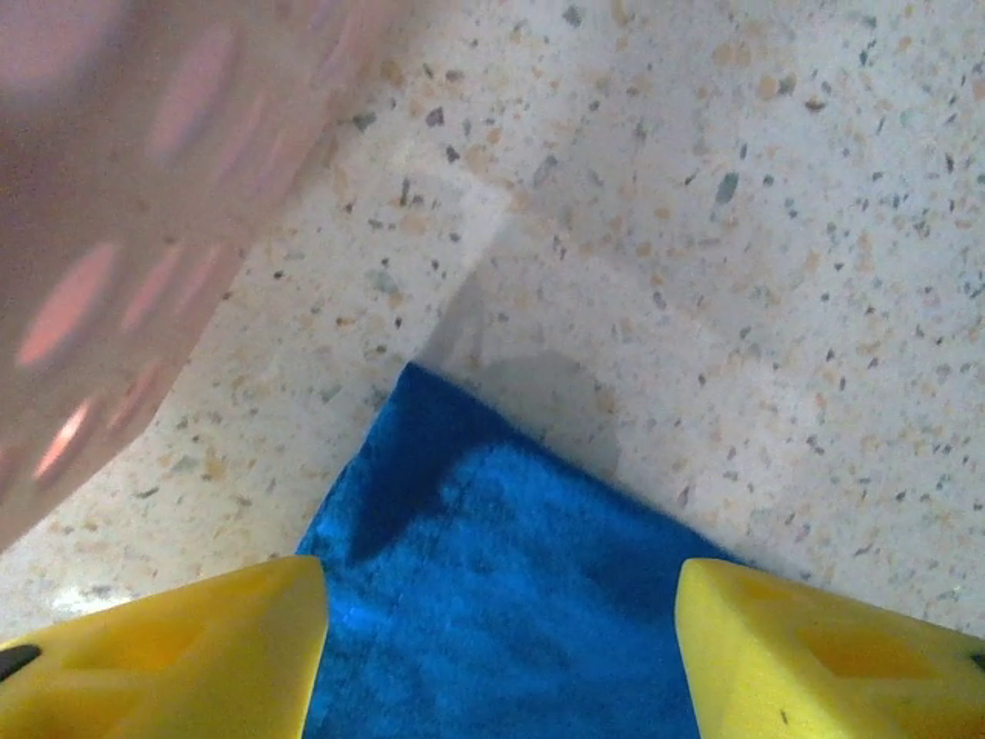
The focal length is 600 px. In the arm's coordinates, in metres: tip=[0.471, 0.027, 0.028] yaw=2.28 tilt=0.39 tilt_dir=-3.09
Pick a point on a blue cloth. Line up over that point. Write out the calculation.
Blue cloth: at (500, 585)
Going straight down, the gripper lands at: (484, 552)
Offset right in the picture ≈ 0.003 m
Offset up in the picture ≈ -0.007 m
Picture right, in the arm's axes = (cos(yaw), sin(yaw)) = (cos(2.28), sin(2.28)) = (-0.651, 0.759)
Picture up, in the arm's axes = (-sin(yaw), cos(yaw)) = (-0.759, -0.651)
Move = offset right × picture right + offset up × picture up = 0.003 × (-0.651, 0.759) + (-0.007) × (-0.759, -0.651) = (0.003, 0.007) m
New position = tip + move = (0.471, 0.027) + (0.003, 0.007) = (0.474, 0.034) m
Length of the move = √(0.003² + 0.007²) = 0.008 m
Already lined up (within 0.02 m)? 0.008 < 0.02, so yes
